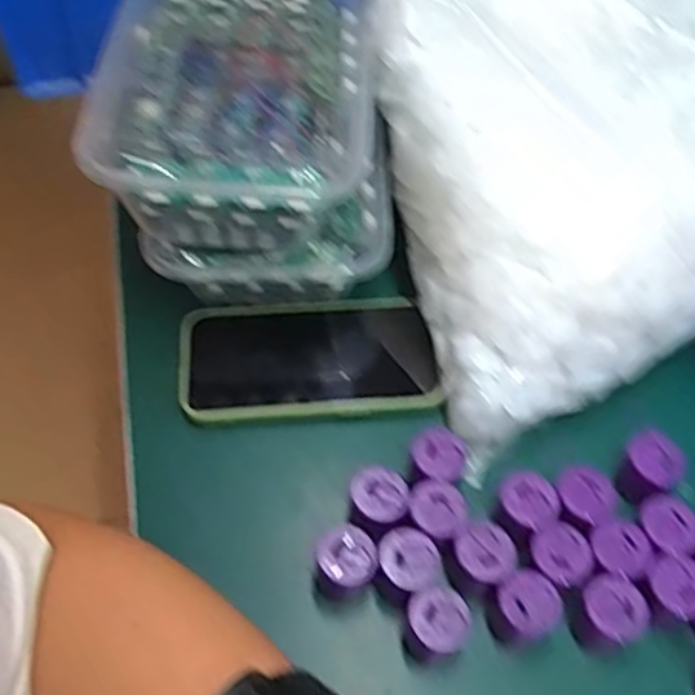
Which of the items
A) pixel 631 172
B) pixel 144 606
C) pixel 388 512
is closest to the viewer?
pixel 144 606

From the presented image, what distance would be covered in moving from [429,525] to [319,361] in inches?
6.37

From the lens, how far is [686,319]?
42.7 centimetres

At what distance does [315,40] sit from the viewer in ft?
1.506

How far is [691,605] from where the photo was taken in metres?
0.367

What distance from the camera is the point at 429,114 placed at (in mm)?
419

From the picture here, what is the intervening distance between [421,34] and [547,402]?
0.211 meters

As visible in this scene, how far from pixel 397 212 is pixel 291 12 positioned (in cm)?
13.6

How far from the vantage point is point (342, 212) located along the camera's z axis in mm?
453

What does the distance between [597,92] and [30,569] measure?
1.190 feet

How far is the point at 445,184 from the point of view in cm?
41.4

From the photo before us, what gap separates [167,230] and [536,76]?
214mm

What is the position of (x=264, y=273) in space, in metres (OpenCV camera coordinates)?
(-0.047, -0.042, 0.439)

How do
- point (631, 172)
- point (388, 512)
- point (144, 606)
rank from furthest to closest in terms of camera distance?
point (631, 172), point (388, 512), point (144, 606)

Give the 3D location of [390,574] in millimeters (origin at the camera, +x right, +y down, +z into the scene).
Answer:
(20, 107, 369)

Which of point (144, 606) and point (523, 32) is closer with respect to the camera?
point (144, 606)

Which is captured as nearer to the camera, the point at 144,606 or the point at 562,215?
the point at 144,606

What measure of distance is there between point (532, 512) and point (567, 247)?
0.140 metres

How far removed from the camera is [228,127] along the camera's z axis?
398mm

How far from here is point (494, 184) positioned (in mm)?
410

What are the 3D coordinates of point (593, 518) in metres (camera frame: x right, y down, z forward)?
(0.122, 0.085, 0.390)

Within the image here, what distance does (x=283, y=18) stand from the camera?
0.469m

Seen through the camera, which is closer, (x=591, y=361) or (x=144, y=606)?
(x=144, y=606)
